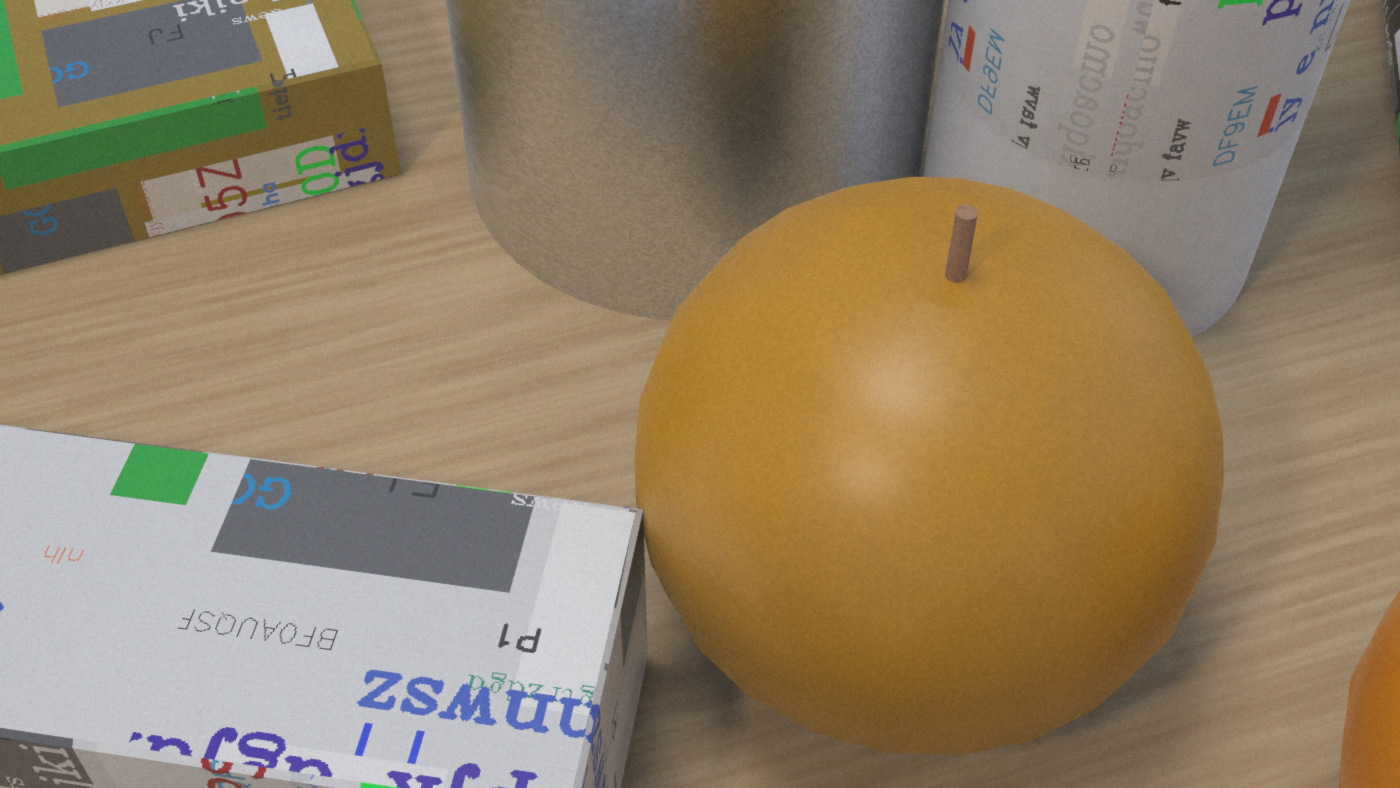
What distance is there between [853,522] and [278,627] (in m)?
0.072

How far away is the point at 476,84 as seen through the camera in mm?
270

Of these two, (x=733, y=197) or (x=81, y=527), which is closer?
(x=81, y=527)

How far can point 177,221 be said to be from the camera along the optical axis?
29.5 cm

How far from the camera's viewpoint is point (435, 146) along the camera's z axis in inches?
12.34

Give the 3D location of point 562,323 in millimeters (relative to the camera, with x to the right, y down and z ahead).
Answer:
(-24, -12, 284)

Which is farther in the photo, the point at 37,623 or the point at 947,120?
the point at 947,120

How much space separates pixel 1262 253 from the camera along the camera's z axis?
0.296 meters

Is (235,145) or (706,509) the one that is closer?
(706,509)

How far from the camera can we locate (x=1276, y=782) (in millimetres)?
228

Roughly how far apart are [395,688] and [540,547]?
0.026 metres

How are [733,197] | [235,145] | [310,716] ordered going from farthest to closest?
[235,145]
[733,197]
[310,716]

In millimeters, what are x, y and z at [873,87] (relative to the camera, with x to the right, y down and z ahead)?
(27, -49, 259)

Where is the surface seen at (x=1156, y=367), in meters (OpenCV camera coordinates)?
(0.054, -0.003, 0.192)

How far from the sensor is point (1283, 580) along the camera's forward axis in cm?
25.0

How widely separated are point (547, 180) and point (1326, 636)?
14.1cm

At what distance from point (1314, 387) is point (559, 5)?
0.141 meters

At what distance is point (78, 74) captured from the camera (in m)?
0.284

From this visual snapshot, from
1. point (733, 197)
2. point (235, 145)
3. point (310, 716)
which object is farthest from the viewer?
point (235, 145)

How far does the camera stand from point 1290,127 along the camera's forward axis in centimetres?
25.3

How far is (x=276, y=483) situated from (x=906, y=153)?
0.414 ft

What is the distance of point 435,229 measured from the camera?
29.9cm
